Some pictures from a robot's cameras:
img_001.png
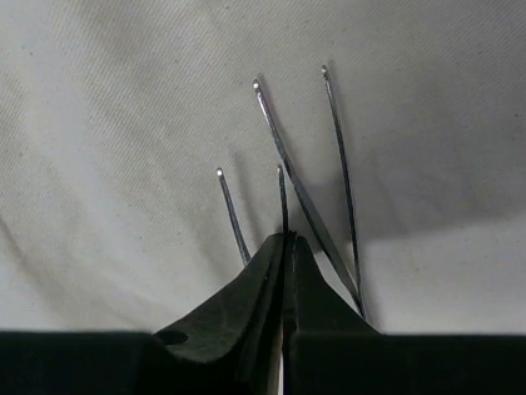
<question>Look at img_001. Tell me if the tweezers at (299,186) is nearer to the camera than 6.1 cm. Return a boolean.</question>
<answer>false</answer>
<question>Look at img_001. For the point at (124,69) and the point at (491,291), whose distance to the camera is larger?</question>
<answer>the point at (491,291)</answer>
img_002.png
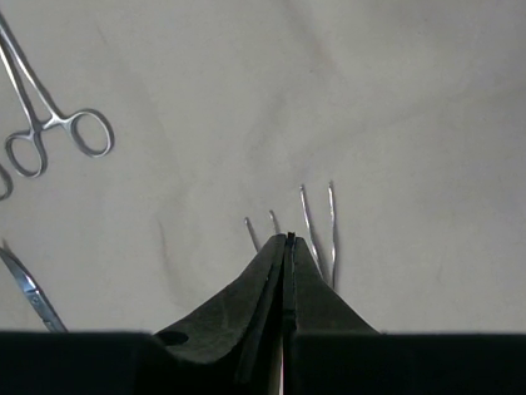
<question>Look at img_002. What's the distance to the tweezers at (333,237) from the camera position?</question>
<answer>30.2 cm</answer>
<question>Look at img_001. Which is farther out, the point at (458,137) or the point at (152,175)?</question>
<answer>the point at (152,175)</answer>
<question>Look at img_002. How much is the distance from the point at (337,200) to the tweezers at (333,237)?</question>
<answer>2.5 cm</answer>
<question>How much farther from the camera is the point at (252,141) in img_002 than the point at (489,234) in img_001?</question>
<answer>14.8 cm</answer>
